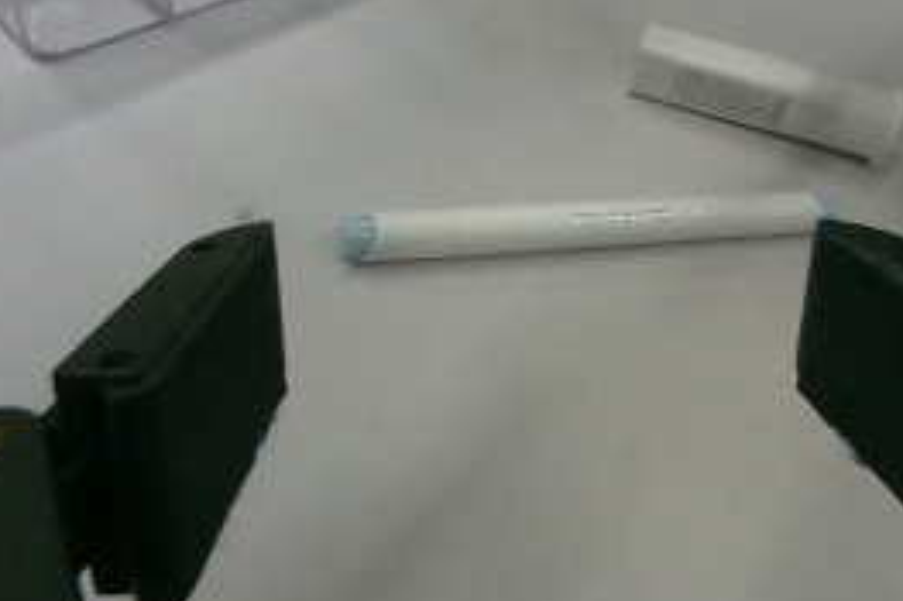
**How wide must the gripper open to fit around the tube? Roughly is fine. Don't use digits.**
Two centimetres

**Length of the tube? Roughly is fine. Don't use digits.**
Nine centimetres

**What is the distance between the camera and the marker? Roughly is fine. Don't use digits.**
Twenty centimetres

